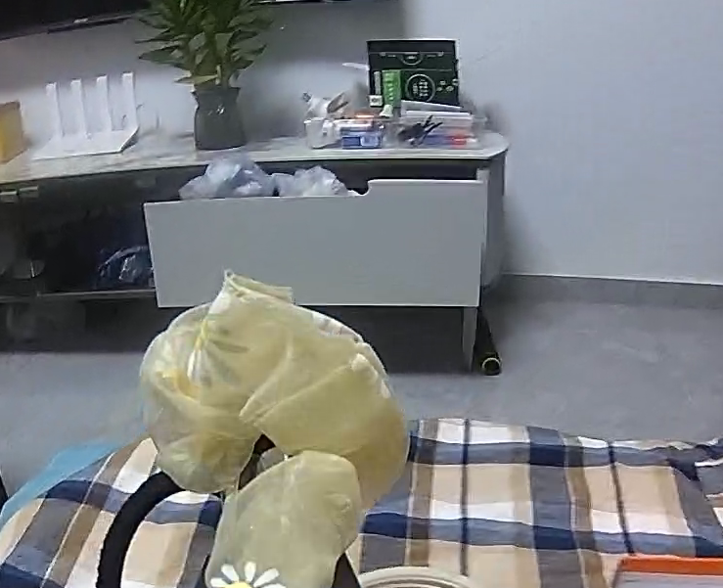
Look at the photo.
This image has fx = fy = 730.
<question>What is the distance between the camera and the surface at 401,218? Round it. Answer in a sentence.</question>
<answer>The picture puts the surface at 401,218 at a depth of 1.2 metres.</answer>
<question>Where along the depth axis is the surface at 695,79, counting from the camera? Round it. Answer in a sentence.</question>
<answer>The surface at 695,79 appears at a camera distance of 1.5 metres.</answer>
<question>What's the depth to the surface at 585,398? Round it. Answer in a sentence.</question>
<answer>Looking through the camera, the surface at 585,398 is about 1.4 metres away.</answer>
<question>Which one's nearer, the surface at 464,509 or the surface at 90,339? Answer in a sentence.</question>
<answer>Between the surface at 464,509 and the surface at 90,339, the lens is nearest to the surface at 464,509.</answer>
